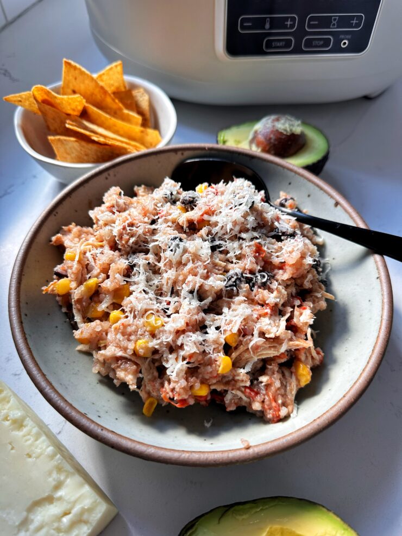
For the speckled ceramic bowl at [186, 427], the width is 8.1 inches.
distance from the speckled ceramic bowl at [186, 427] to the avocado half at [300, 158] is roughly 8.7 inches
The longest side of the small white bowl at [69, 171] is approximately 4.4 inches.
Of the small white bowl at [69, 171] and the speckled ceramic bowl at [186, 427], the more distant from the viewpoint is the small white bowl.
The avocado half at [300, 158] appears at a camera distance of 19.9 inches.
